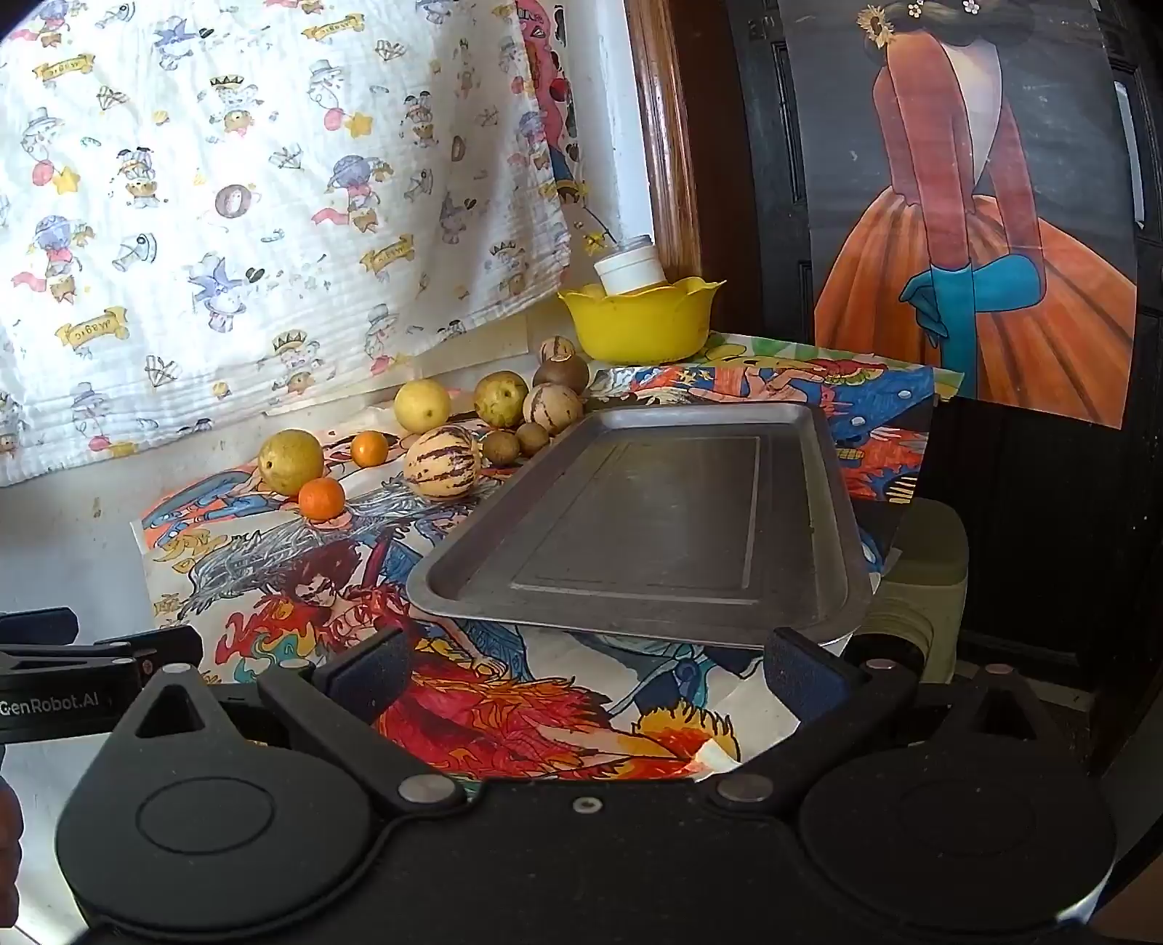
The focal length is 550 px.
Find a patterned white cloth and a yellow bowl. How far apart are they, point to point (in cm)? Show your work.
Patterned white cloth: at (252, 205), depth ≈ 36.6 cm
Yellow bowl: at (664, 323), depth ≈ 61.9 cm
Offset across the image ≈ 39.5 cm
Depth offset = 61.9 - 36.6 = 25.3 cm
Distance = √(offset across the image² + depth offset²) = √(39.5² + 25.3²) = 46.9 cm
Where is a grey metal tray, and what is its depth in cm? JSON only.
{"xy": [668, 523], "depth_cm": 29.6}
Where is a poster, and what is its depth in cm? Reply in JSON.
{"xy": [967, 165], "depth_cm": 57.0}
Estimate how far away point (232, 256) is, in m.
0.369
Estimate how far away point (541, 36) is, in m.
0.572
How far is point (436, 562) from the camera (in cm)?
25.8
